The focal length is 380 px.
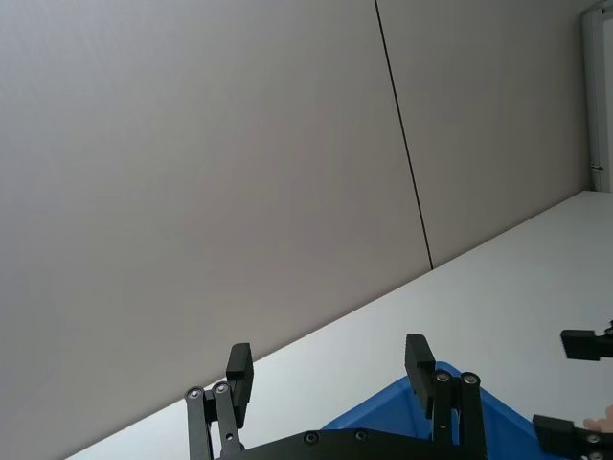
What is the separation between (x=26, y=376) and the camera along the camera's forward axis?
1.501 feet

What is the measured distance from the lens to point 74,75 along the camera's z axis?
0.43 meters

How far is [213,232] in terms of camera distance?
0.52 m

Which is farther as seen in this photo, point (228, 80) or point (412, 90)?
point (412, 90)

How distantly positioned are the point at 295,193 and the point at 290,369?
0.25 m

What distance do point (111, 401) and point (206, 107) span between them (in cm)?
41.1

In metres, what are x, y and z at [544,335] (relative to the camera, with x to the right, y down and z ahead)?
(0.291, 0.137, 0.460)

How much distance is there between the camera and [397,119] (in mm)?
603

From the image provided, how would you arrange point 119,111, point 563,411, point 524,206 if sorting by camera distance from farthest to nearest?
1. point 524,206
2. point 119,111
3. point 563,411

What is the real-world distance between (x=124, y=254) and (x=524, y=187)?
719 millimetres

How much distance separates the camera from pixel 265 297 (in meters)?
0.57

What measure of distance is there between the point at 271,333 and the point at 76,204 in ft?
1.05

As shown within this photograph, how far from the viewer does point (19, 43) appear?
408 millimetres

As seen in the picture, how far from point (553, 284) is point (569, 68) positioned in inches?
17.92

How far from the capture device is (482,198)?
70.2 cm

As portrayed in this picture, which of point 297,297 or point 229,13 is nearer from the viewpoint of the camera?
point 229,13

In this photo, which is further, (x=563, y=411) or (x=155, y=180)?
(x=155, y=180)

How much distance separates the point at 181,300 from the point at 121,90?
27.8cm

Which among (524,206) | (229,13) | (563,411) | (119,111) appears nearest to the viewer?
(563,411)

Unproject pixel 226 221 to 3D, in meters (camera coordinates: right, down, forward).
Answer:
(-0.113, -0.003, 0.523)

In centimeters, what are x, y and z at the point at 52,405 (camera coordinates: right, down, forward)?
(-32.5, 23.1, 47.5)

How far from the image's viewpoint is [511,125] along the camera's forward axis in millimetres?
697

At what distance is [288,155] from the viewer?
54.3 cm
